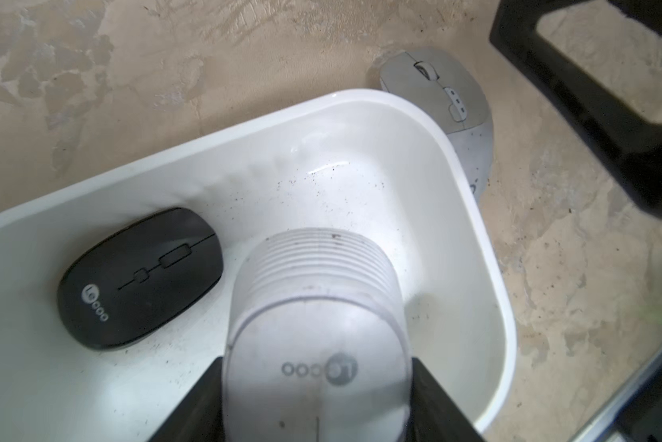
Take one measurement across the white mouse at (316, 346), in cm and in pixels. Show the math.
Actual span ≈ 5.1 cm
Edges: (226, 346), (409, 346)
Apparent span = 409 - 226 = 183 px
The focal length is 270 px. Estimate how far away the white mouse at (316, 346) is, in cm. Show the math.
Distance = focal length * actual span / apparent span = 270 * 5.1 / 183 = 7.5 cm
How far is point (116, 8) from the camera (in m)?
0.172
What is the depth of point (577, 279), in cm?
19.4
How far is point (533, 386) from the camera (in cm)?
18.9
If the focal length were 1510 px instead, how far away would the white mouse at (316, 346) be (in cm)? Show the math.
Distance = focal length * actual span / apparent span = 1510 * 5.1 / 183 = 42.1 cm
